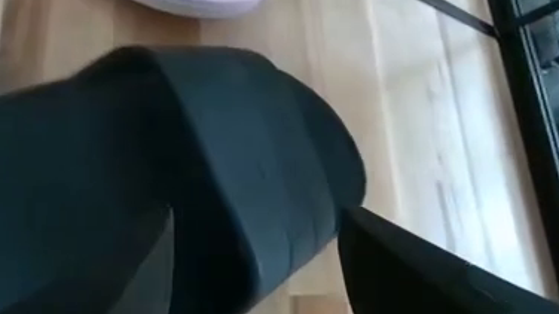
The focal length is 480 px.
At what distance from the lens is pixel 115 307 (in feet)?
0.199

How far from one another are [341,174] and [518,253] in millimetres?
222

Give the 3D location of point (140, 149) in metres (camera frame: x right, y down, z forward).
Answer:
(-0.042, -0.002, 0.140)

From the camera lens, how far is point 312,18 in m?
0.289

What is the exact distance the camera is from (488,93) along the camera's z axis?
0.417m

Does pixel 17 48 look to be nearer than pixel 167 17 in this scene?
Yes

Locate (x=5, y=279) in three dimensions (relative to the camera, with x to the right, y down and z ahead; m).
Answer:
(-0.073, 0.033, 0.121)

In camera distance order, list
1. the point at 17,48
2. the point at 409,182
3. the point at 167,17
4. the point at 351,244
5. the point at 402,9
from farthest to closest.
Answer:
the point at 402,9 > the point at 409,182 > the point at 167,17 > the point at 17,48 > the point at 351,244

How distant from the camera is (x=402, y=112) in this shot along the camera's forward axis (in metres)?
0.325

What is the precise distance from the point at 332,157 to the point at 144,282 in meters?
0.144

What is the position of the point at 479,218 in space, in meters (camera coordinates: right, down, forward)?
(0.135, 0.041, 0.351)

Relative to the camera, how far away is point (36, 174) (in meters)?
0.132

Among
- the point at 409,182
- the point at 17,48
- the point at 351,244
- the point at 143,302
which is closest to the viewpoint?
the point at 143,302

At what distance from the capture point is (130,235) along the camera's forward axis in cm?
8.5

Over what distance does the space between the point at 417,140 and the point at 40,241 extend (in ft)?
0.832

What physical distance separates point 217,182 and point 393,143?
196mm

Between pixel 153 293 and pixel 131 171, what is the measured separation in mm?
66

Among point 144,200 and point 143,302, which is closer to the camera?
point 143,302

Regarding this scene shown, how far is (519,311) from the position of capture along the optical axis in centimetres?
6.6

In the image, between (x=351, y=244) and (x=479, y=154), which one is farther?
(x=479, y=154)

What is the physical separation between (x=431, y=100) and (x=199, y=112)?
254 mm

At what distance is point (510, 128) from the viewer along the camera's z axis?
1.400 feet

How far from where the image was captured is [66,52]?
179 millimetres
